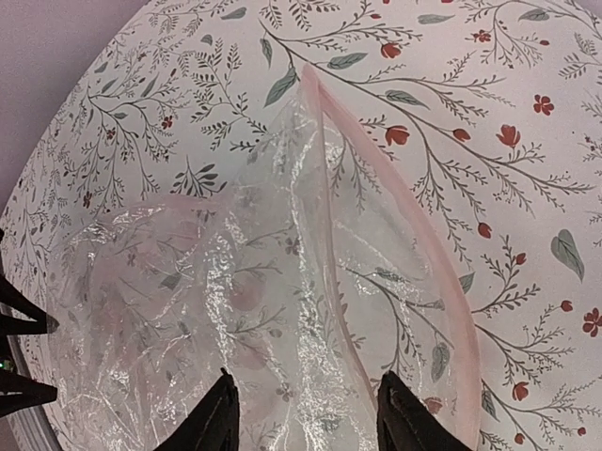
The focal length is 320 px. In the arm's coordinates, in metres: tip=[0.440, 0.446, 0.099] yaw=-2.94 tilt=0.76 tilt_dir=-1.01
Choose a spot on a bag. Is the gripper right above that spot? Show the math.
Bag: pixel (306, 281)
Going straight down, the gripper lands at: (354, 350)
Offset right in the image ≈ -0.027 m
Offset up in the image ≈ 0.042 m
Image right, in the arm's axes = (cos(yaw), sin(yaw)) = (cos(-2.94), sin(-2.94)) = (-0.980, -0.200)
Image up, in the arm's axes = (-sin(yaw), cos(yaw)) = (0.200, -0.980)
Move = offset right * image right + offset up * image up = -0.027 * (-0.980, -0.200) + 0.042 * (0.200, -0.980) = (0.035, -0.036) m
Target = tip + move = (0.440, 0.446) + (0.035, -0.036) = (0.475, 0.410) m
Length of the move = sqrt(0.035^2 + (-0.036)^2) = 0.050 m
Lined up (within 0.02 m)? 0.050 >= 0.02, so no
